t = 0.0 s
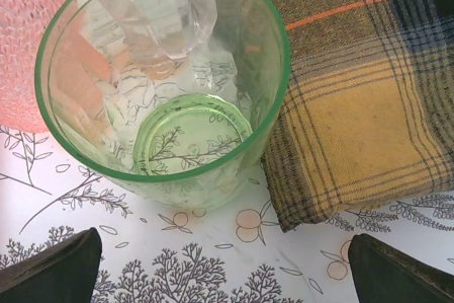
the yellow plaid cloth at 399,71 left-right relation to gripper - Right
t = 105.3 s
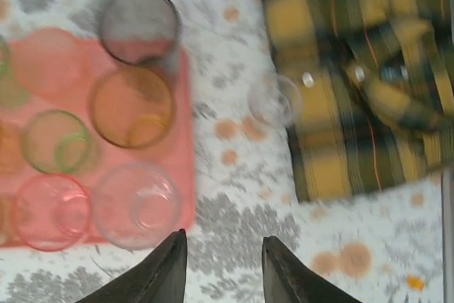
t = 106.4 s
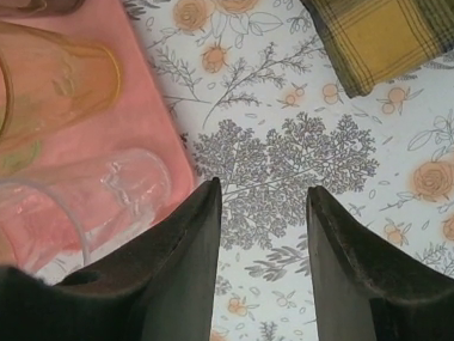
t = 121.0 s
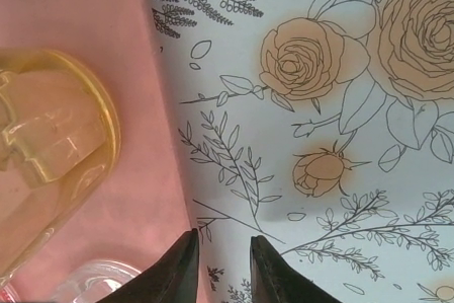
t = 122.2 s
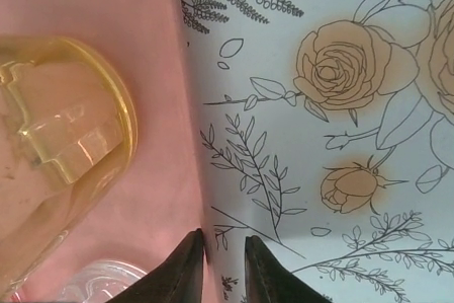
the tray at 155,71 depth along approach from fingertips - 35 millimeters
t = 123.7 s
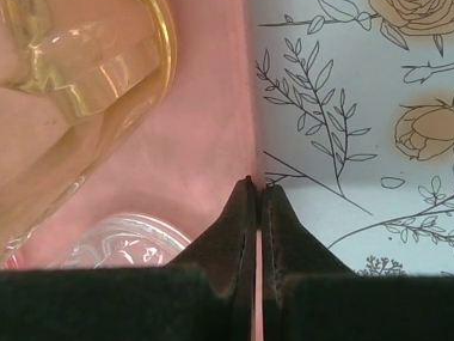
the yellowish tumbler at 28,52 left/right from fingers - 50 millimeters to the left
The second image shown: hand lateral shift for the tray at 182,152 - 60 millimeters to the left
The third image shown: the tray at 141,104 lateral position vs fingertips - 102 millimeters to the left
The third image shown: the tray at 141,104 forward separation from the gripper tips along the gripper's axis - 180 millimeters
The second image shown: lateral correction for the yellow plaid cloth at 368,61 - Right
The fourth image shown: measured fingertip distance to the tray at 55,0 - 106 millimeters
